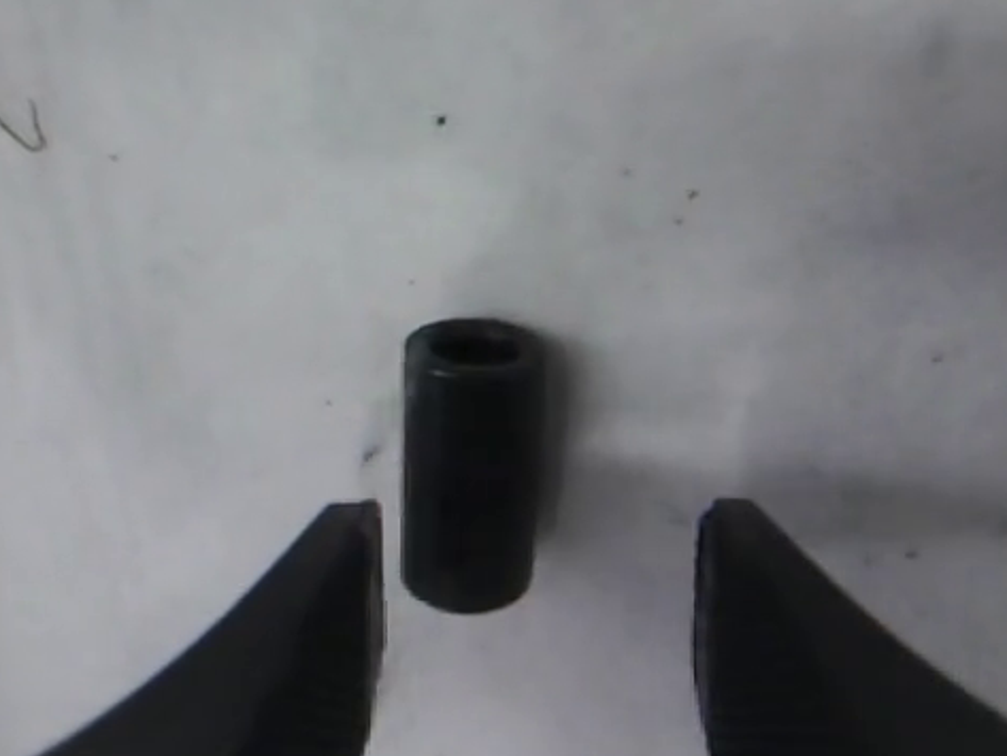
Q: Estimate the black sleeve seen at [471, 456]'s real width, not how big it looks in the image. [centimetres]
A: Looks like 1.8 centimetres.
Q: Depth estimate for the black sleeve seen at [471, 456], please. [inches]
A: Around 5.0 inches.
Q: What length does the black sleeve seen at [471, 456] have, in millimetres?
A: I'd say 37 millimetres.
